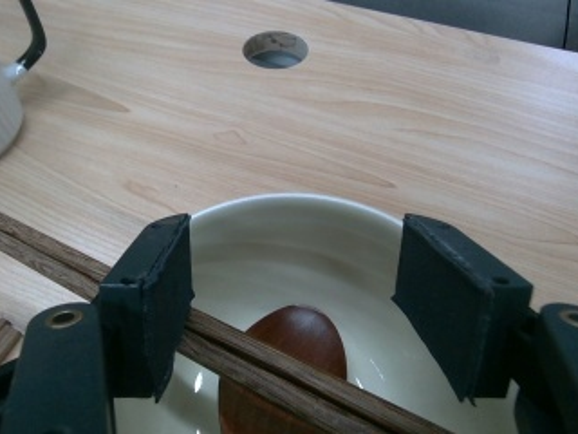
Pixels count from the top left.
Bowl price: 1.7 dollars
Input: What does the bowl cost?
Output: 1.7 dollars
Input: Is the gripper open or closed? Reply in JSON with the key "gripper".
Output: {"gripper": "open"}
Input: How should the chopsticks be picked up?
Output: Grip them gently around the middle and lift them together so they don't roll apart.
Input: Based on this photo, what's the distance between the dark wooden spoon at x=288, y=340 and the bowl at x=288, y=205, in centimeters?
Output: 5.2 cm
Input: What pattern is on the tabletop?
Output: Light wood grain
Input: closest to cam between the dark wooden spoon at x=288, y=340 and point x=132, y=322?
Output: point x=132, y=322
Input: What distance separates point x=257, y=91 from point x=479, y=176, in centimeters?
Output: 15.1 cm
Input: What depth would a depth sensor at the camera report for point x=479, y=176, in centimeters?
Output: 23.3 cm
